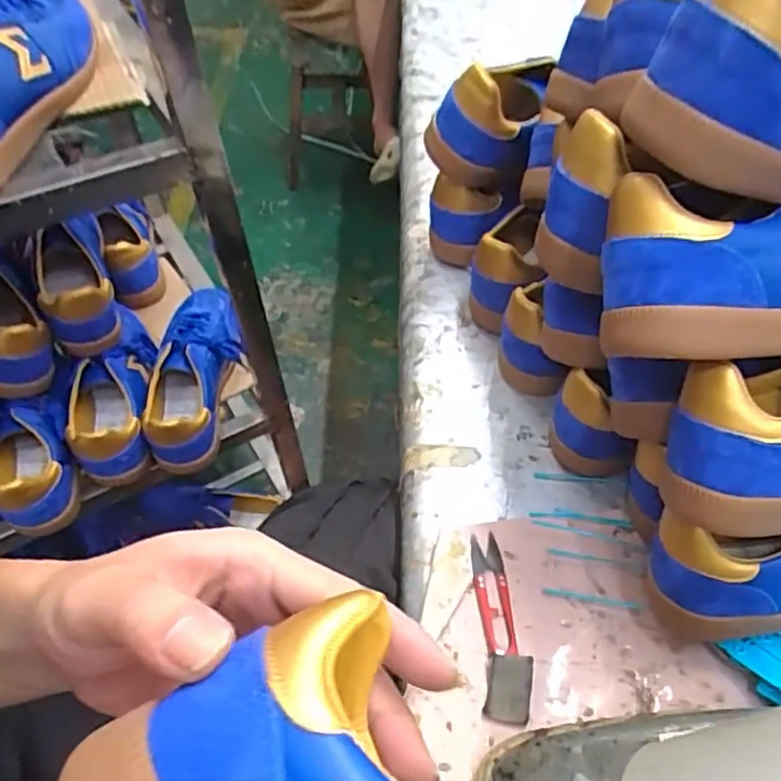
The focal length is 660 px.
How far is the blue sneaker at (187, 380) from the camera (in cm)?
82.2
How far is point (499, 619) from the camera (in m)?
0.46
